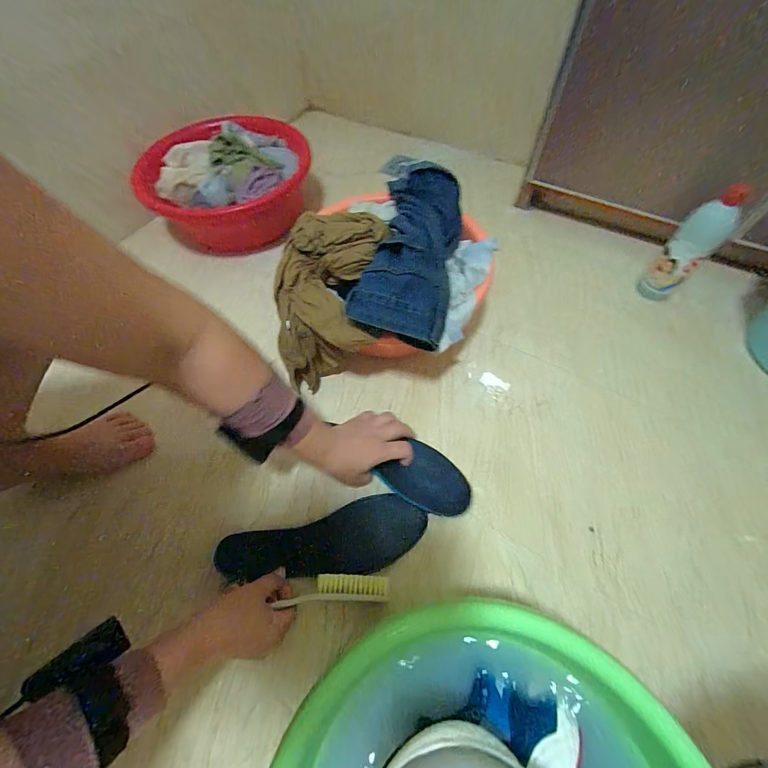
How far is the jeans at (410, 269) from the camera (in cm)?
52.1
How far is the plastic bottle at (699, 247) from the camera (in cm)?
56.7
